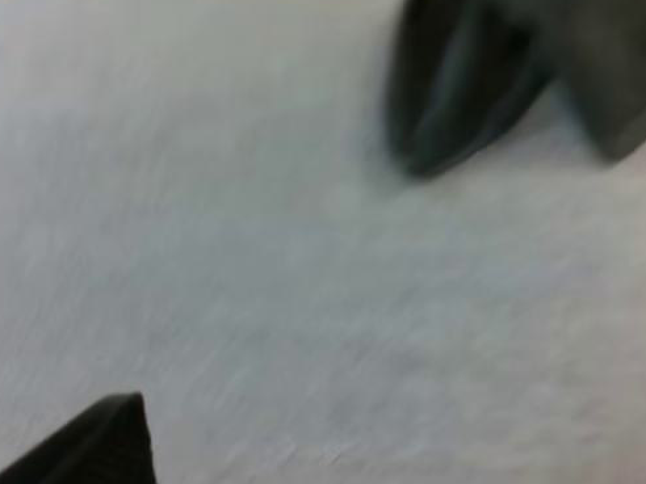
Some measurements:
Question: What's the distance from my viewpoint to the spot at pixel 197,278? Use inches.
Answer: 19.7

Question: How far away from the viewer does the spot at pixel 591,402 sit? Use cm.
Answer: 38.6

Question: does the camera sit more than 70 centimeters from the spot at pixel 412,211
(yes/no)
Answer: No.

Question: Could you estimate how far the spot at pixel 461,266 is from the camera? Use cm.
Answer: 44.5

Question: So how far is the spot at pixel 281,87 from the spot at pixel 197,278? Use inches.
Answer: 5.8

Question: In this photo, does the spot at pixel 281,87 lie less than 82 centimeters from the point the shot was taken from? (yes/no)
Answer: Yes.

